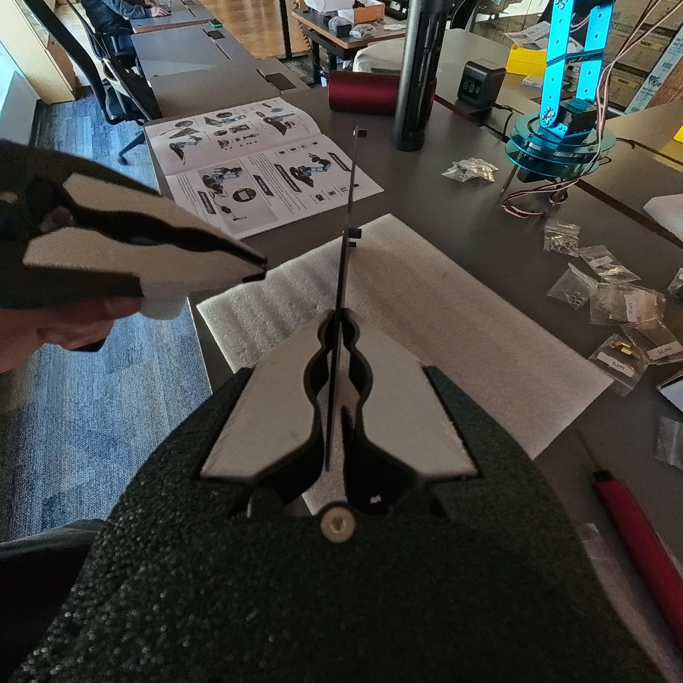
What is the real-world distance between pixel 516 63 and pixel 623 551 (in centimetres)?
223.3

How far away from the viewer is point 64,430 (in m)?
1.327

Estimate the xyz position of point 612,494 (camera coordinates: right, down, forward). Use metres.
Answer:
(0.193, 0.109, 0.204)

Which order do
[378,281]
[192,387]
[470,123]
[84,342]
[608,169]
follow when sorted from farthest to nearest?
[192,387]
[470,123]
[608,169]
[378,281]
[84,342]

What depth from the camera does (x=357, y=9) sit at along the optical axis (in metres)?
2.283

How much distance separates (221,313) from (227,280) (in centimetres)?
16.6

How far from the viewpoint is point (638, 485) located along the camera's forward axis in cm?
22.0

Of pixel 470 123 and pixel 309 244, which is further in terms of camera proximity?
pixel 470 123

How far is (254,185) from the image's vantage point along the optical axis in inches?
17.66

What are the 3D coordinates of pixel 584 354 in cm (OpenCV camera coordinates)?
(24.0, 1.3, 28.2)

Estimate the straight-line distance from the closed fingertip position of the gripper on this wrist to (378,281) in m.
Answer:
0.195

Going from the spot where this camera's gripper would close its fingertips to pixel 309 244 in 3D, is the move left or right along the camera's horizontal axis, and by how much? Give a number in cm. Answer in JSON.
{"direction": "left", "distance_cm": 4.1}

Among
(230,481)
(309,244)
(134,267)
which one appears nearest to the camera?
(230,481)

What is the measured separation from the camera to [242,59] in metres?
2.059

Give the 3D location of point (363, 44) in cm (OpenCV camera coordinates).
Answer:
(16.7, -223.0, 215.0)

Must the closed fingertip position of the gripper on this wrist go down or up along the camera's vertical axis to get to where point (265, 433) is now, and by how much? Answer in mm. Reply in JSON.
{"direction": "down", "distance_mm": 39}

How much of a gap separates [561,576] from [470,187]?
0.506m

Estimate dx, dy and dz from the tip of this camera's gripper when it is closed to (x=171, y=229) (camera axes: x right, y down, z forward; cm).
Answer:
(-9.1, -4.5, 0.3)

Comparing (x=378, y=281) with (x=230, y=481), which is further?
(x=378, y=281)

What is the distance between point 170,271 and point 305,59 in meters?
5.585

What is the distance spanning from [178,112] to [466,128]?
1485mm

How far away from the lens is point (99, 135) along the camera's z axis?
290.6 cm

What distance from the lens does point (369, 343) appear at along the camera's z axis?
0.350ft

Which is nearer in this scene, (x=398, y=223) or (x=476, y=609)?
(x=476, y=609)

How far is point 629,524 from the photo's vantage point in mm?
195

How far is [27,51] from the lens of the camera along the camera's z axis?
2.967 m

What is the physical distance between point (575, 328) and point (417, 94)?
16.07 inches
